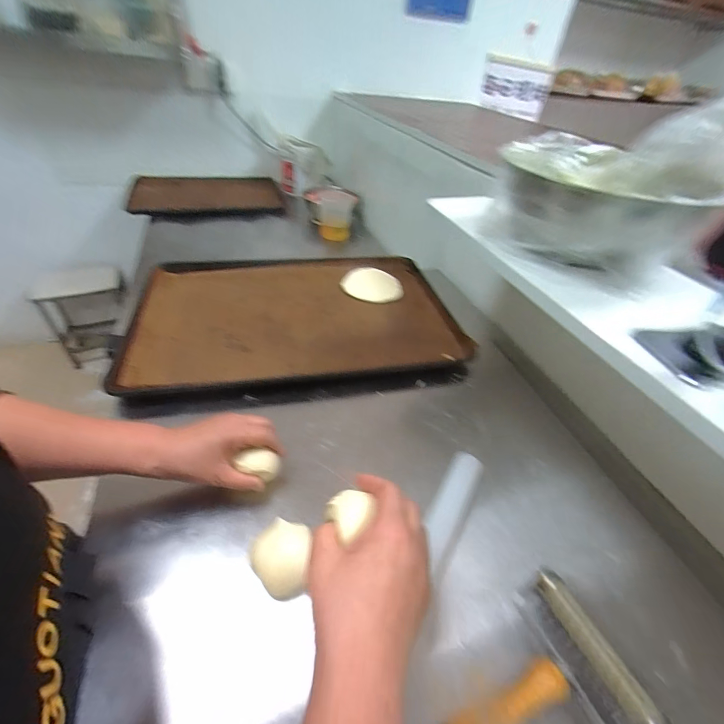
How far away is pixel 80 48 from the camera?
1.134 meters

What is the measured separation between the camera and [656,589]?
378 millimetres

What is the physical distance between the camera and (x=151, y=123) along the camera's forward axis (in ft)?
4.422

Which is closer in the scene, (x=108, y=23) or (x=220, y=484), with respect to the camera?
(x=220, y=484)

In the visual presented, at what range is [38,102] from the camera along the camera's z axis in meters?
1.222

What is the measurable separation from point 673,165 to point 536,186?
0.350 ft

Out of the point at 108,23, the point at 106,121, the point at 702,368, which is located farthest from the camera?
the point at 106,121

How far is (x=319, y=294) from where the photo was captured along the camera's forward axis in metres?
0.771

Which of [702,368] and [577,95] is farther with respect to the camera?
[577,95]

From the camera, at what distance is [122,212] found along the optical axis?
1.517m

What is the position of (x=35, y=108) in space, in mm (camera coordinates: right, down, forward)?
(-1157, -899, 1229)

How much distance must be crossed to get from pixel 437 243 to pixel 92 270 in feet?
5.125

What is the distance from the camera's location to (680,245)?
0.338m

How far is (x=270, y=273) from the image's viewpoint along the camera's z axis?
806mm

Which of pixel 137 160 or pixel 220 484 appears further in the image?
pixel 137 160

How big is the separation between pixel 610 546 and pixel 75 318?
2.202m

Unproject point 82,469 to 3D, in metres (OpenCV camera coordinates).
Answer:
(-0.270, 0.104, 0.335)

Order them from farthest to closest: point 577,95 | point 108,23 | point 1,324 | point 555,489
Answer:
point 577,95, point 1,324, point 108,23, point 555,489

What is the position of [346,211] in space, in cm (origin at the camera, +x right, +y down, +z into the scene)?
(-5.5, -55.4, 127.1)

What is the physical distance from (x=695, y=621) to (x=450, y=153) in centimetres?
92.1

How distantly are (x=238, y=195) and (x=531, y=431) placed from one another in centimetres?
158.1

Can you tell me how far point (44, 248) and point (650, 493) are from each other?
213.0 cm

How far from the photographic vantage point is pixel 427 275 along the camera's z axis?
888 mm
